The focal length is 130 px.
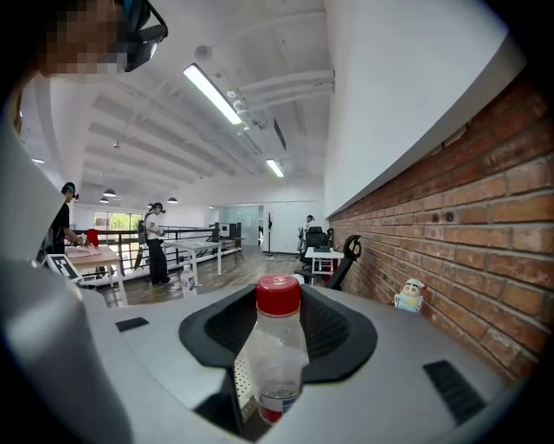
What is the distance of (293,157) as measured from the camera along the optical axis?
12.188 ft

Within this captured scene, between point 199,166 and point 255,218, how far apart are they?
3278mm

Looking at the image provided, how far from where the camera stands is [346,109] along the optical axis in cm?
89.0

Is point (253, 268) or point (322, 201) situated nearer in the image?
point (253, 268)

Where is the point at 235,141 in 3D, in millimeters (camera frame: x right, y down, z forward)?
(-1243, -2232, 3274)

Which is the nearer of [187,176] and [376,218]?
[376,218]

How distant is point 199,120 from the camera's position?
2243mm

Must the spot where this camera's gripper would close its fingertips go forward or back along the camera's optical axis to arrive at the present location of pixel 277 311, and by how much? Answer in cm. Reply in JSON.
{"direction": "back", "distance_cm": 1.9}

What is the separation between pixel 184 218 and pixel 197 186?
179.4cm

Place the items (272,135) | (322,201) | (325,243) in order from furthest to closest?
(322,201) > (325,243) > (272,135)

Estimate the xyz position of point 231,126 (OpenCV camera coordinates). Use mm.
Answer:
(-1123, -2238, 2605)

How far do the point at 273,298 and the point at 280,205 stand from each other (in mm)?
5224

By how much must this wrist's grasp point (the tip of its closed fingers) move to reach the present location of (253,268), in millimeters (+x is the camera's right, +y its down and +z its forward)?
(-715, 1290, 3402)

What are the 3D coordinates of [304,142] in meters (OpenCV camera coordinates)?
(0.636, -1.954, 2.964)

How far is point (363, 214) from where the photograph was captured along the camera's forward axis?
115.1 cm

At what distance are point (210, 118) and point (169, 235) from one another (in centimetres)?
318.0

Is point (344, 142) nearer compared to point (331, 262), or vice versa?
point (344, 142)

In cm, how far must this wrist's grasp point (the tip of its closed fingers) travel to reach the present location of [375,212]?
108.7

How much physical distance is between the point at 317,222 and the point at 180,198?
6.041m

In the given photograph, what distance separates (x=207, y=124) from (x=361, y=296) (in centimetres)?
408.2

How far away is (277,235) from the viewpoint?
5.229 metres

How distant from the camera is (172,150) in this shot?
11.007 feet

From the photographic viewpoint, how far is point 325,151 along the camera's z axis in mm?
3156

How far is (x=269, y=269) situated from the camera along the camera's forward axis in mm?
3467

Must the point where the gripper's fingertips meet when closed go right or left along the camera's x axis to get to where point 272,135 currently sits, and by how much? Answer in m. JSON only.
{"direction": "left", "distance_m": 0.115}

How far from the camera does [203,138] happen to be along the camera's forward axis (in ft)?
9.272

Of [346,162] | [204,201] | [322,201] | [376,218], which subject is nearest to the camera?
[376,218]
